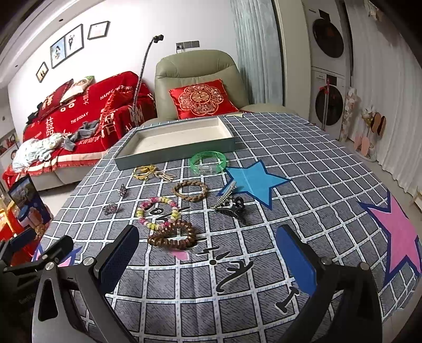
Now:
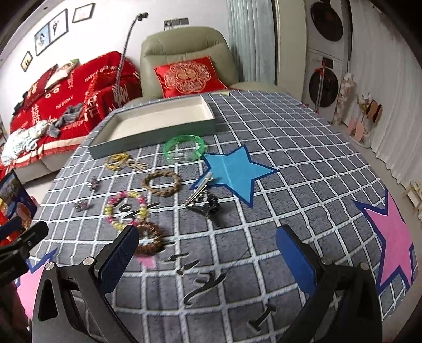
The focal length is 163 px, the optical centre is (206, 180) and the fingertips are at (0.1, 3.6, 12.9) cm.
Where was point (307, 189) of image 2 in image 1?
[316, 193]
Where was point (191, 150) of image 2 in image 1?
[214, 164]
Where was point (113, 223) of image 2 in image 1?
[146, 223]
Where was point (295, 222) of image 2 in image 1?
[308, 219]
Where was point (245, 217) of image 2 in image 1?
[266, 216]
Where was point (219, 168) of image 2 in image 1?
[241, 179]
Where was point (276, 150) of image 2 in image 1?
[288, 163]
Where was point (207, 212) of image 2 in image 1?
[234, 212]
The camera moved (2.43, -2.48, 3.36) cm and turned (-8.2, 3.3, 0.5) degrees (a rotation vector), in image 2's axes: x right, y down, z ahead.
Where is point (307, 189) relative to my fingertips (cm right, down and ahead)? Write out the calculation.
Match in image 1: (316, 193)
Lens distortion: too large to triangulate
Depth by eye ≈ 20.7 cm
Right of the camera ≈ 14.9 cm
Down from the camera ≈ 1.3 cm
Offset = (right, down, depth) - fingertips = (14.9, 1.3, 20.7) - (0.1, 3.6, 12.9) = (14.8, -2.3, 7.8) cm
Would closing now pinch that exact spot? no
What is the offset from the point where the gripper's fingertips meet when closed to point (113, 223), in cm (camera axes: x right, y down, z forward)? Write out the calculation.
Match in image 1: (146, 223)
Lens distortion: too large to triangulate
Depth by eye ≈ 18.3 cm
Right of the camera ≈ -12.2 cm
Down from the camera ≈ 5.7 cm
Offset = (right, down, depth) - fingertips = (-12.2, 5.7, 18.3) - (0.1, 3.6, 12.9) = (-12.3, 2.1, 5.4) cm
Would closing now pinch that exact spot? no
